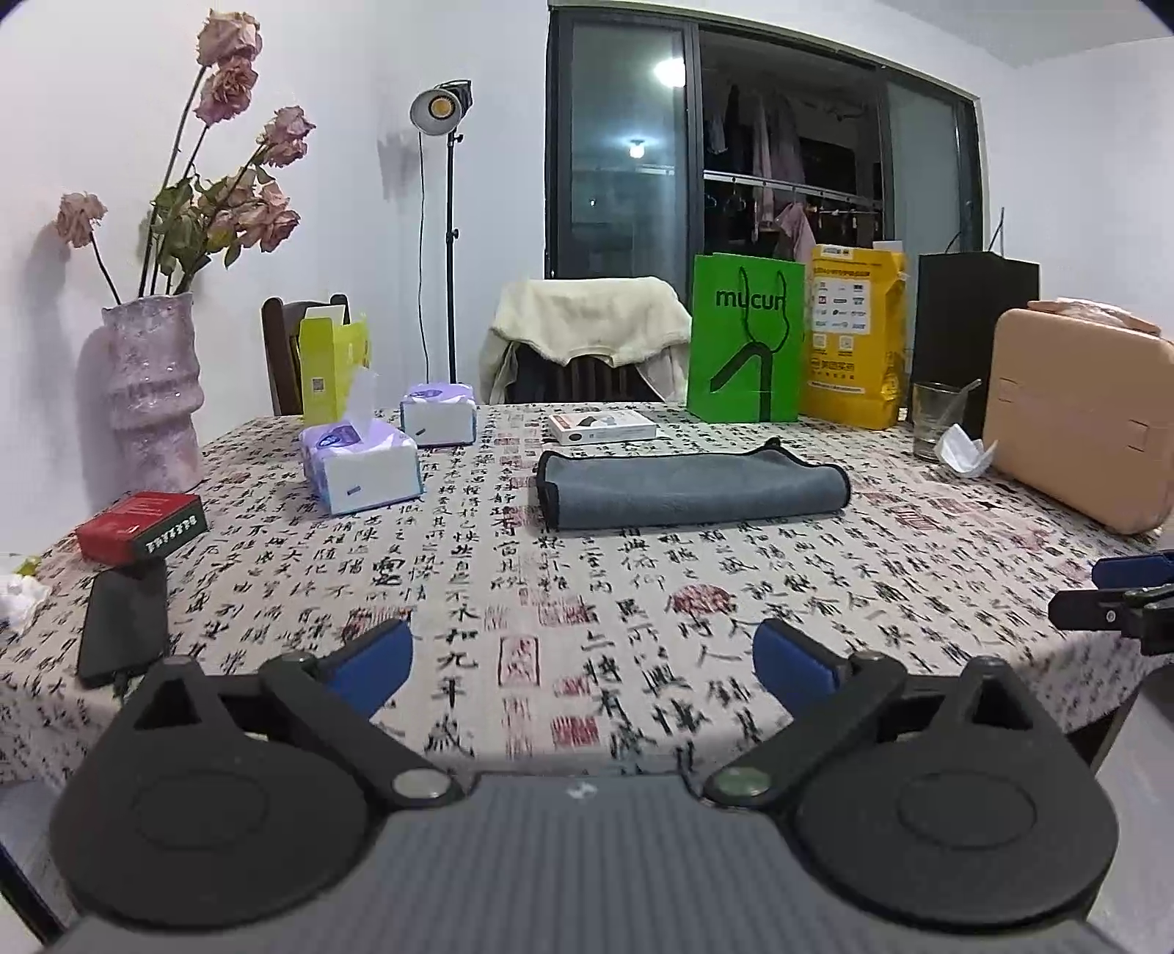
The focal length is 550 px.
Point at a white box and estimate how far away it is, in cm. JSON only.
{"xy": [438, 415], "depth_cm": 68.7}
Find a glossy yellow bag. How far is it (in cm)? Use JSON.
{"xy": [853, 343], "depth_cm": 80.8}
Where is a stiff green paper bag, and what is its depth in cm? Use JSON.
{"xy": [748, 303], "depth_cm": 79.3}
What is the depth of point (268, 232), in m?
0.483
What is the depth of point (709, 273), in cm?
79.2
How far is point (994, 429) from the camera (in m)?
0.596
